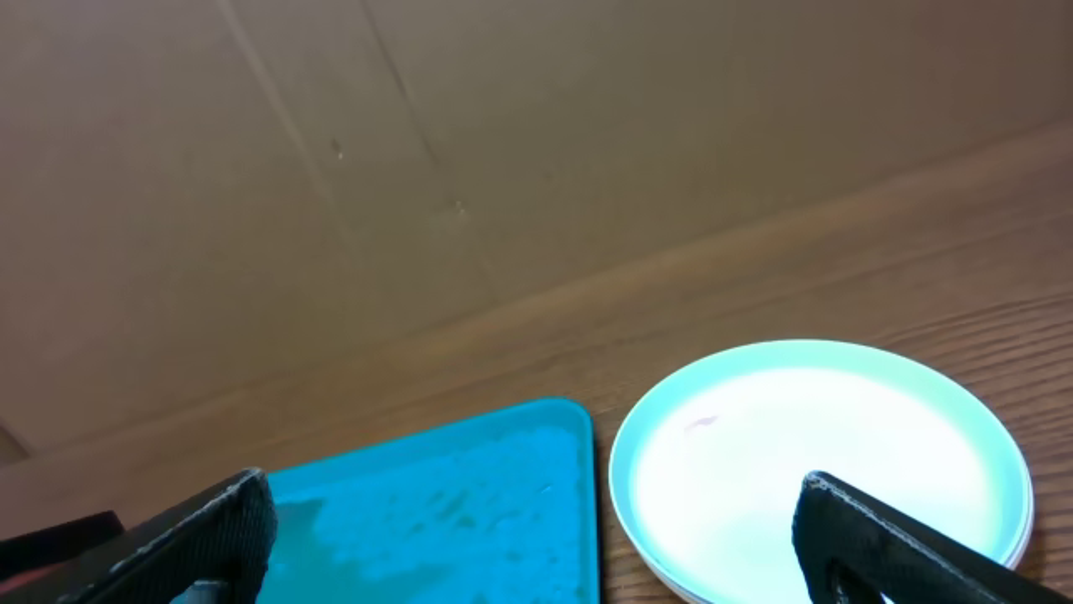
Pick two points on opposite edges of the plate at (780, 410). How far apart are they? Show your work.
True span ≈ 18.7 cm
Opposite edges: (614, 503), (1008, 433)
Apparent span = sqrt((1008 - 614)^2 + (503 - 433)^2) = 400 px
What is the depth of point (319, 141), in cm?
60.1
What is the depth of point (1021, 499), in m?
0.22
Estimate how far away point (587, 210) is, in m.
0.61
